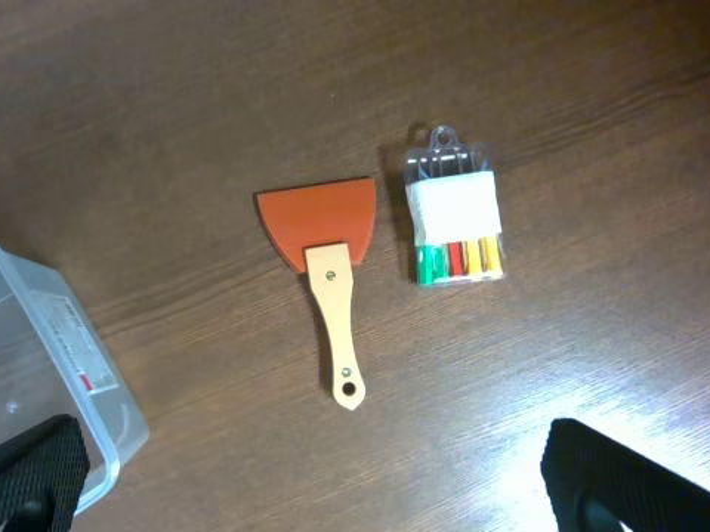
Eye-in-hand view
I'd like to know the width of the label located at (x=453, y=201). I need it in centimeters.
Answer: 6.6 centimetres or so.
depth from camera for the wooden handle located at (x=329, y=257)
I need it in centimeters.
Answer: Roughly 38.2 centimetres from the viewpoint.
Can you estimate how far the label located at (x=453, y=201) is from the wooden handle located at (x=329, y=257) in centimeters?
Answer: The distance is about 10.5 centimetres.
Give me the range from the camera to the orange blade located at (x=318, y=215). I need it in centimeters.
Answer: The orange blade located at (x=318, y=215) sits about 39.4 centimetres away.
